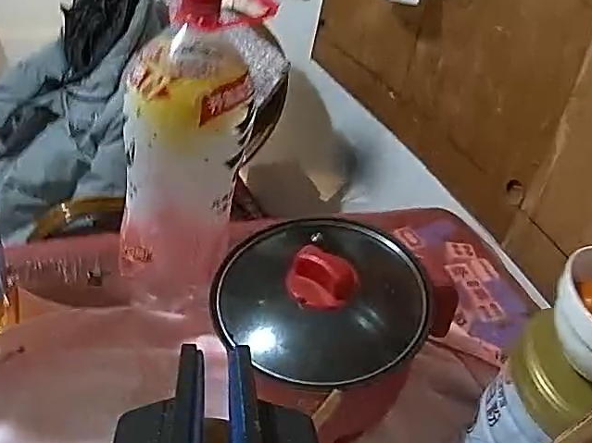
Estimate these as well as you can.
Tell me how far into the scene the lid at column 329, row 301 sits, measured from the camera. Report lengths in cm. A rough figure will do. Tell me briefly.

Close to 40 cm.

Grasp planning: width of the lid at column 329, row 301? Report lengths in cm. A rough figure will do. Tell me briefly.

Probably around 17 cm.

